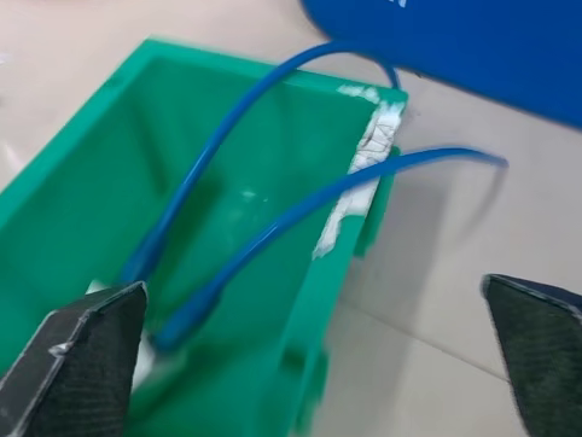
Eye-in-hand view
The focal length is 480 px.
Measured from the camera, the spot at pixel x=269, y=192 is 8.6 in away.
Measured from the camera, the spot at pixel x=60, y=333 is 2.6 in away.
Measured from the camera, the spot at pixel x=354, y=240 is 5.8 in away.
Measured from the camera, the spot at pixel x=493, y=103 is 10.9 in away.
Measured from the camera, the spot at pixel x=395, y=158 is 6.6 in away.
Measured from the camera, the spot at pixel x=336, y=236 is 5.8 in away.
